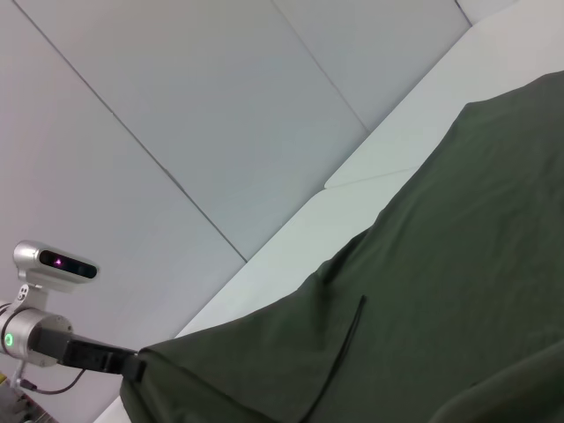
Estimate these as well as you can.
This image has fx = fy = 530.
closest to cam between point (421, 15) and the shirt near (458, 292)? the shirt near (458, 292)
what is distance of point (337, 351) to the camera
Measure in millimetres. 514 millimetres
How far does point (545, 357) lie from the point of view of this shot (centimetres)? 33.5 centimetres
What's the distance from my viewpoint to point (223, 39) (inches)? 39.8 inches
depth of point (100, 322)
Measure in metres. 0.891 metres
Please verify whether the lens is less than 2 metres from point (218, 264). yes
